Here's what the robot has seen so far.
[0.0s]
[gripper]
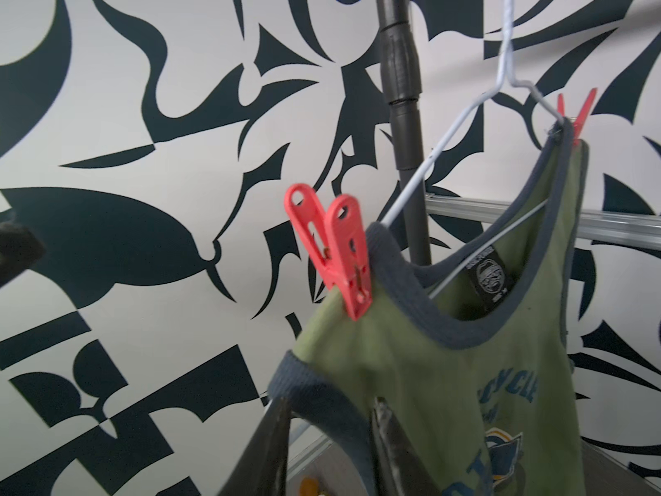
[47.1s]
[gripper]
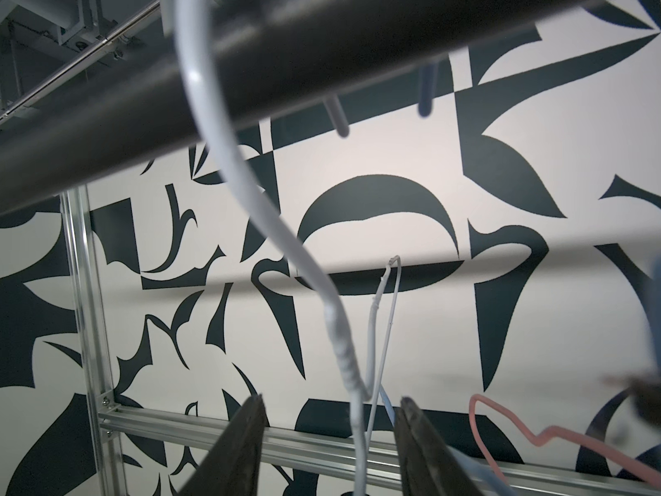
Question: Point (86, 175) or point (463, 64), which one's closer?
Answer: point (86, 175)

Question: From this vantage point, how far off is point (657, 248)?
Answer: about 23.7cm

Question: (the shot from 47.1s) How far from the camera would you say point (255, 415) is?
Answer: about 8.3cm

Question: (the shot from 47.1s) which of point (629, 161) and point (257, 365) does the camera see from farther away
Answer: point (257, 365)

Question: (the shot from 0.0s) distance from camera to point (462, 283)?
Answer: about 21.4cm

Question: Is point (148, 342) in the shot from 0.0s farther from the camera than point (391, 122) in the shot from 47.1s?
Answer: yes

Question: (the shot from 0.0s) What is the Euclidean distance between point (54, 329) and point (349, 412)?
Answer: about 46.1cm

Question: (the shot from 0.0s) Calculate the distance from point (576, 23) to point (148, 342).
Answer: about 71.3cm

